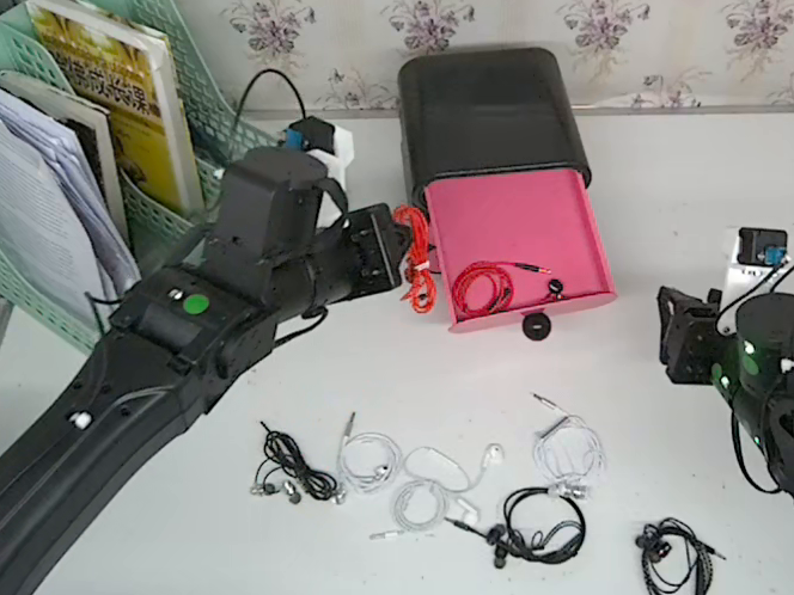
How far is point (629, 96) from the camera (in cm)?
126.0
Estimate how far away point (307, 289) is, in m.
0.623
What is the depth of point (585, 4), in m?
1.154
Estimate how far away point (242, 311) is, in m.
0.539
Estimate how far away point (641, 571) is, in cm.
83.1
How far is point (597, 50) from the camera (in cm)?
120.6
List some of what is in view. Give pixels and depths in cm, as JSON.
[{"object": "yellow book", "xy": [127, 68], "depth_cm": 93.5}]
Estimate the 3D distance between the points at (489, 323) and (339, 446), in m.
0.207
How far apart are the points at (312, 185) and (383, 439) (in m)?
0.431
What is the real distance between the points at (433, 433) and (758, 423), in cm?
38.1
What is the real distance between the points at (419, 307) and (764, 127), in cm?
69.0
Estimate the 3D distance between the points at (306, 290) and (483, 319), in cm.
30.1
